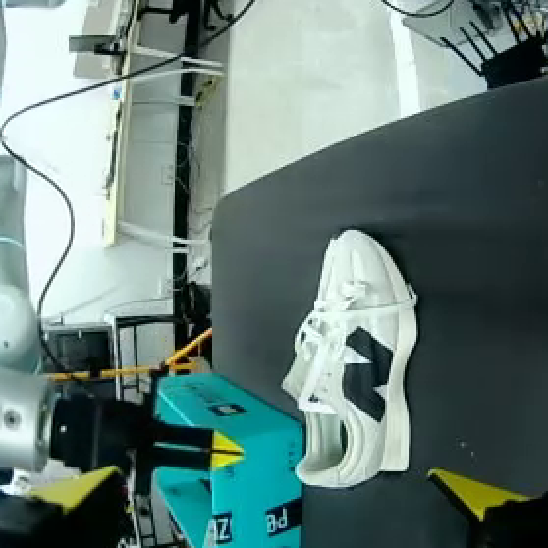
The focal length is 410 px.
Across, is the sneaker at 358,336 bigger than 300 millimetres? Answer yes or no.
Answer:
No
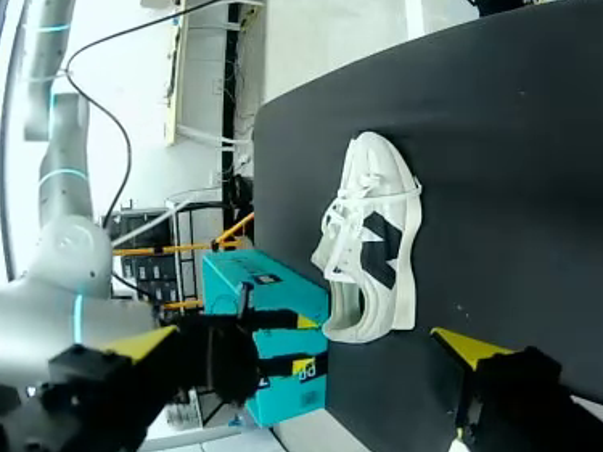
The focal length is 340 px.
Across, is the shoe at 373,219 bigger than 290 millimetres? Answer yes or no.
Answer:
No
